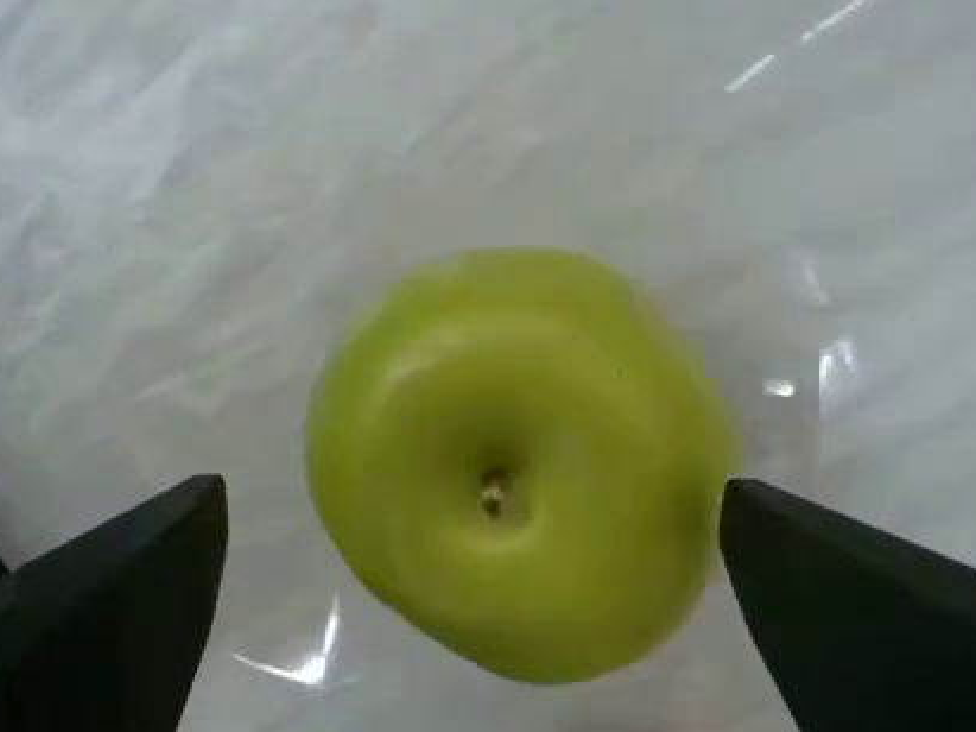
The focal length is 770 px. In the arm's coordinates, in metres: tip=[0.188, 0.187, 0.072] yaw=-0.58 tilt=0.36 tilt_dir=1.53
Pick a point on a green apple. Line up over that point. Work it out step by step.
Green apple: at (514, 493)
Spot straight below the gripper: (496, 474)
Offset right in the picture ≈ 0.004 m
Offset up in the picture ≈ -0.004 m
Picture right, in the arm's axes = (cos(yaw), sin(yaw)) = (cos(-0.58), sin(-0.58)) = (0.836, -0.548)
Picture up, in the arm's axes = (-sin(yaw), cos(yaw)) = (0.548, 0.836)
Move = offset right × picture right + offset up × picture up = 0.004 × (0.836, -0.548) + (-0.004) × (0.548, 0.836) = (0.001, -0.006) m
New position = tip + move = (0.188, 0.187) + (0.001, -0.006) = (0.189, 0.181) m
Length of the move = √(0.001² + (-0.006)²) = 0.006 m
Lined up before moving (within 0.02 m)? 0.006 < 0.02, so yes
